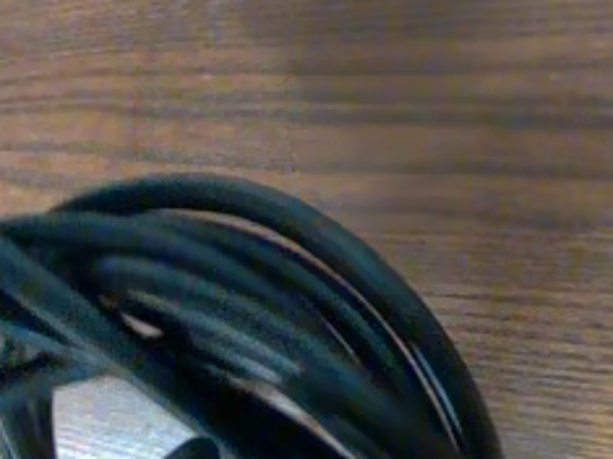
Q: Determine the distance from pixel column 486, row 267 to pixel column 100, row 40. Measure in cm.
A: 13.4
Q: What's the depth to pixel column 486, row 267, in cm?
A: 16.6
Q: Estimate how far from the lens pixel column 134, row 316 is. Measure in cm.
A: 11.0
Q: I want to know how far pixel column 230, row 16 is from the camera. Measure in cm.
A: 21.4
